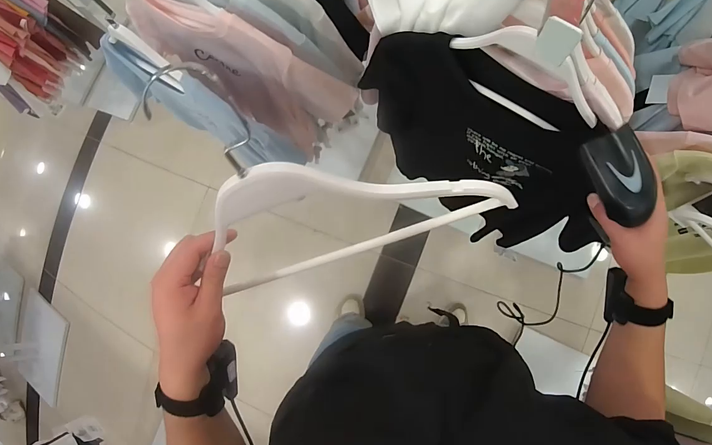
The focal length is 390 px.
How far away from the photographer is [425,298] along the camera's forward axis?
1.456 meters

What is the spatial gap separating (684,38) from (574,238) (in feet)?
1.524

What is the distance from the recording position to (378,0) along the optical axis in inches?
17.66

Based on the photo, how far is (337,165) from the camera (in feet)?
4.824

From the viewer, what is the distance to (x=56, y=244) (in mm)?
1665

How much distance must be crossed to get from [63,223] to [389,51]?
6.848 feet

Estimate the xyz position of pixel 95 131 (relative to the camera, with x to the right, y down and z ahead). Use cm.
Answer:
(-148.8, -50.9, 178.3)

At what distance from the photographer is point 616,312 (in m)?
0.375

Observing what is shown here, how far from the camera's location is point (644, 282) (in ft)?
1.081

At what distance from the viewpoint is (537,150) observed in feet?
1.650

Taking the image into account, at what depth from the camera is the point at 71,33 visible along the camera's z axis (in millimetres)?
1111

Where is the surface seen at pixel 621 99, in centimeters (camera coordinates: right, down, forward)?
(35.5, -16.8, 41.1)

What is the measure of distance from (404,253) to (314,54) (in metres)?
1.032

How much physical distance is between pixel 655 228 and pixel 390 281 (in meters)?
1.202

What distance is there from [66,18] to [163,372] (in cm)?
153.4

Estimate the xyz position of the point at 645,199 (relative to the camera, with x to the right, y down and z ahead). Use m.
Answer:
(0.284, -0.022, 0.302)

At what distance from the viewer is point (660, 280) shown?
1.069ft
